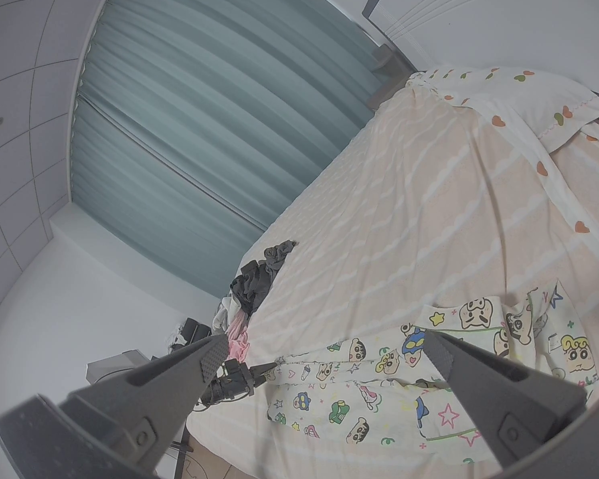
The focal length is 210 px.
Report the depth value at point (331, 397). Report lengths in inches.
The depth is 12.8 inches.

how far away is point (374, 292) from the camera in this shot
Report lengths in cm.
40.1 centimetres from the camera.

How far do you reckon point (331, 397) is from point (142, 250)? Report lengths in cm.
~311.3 centimetres

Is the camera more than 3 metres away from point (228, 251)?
No.

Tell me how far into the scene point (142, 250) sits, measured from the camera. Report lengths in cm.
Maybe 250.0 centimetres.

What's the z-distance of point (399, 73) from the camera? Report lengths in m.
0.912 metres, roughly.

